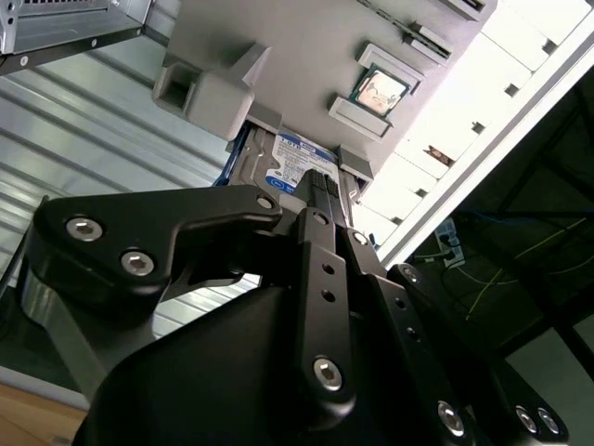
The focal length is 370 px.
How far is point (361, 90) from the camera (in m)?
0.31
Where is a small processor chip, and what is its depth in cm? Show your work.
Position in the image: (380, 92)
Edges: (362, 81), (397, 102)
Apparent span = sqrt((397 - 362)^2 + (102 - 81)^2) = 41 px
True span: about 3.5 cm
Depth = focal length * true span / apparent span = 370 * 3.5 / 41 = 31.6 cm
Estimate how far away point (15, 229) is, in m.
0.42
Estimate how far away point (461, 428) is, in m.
0.07
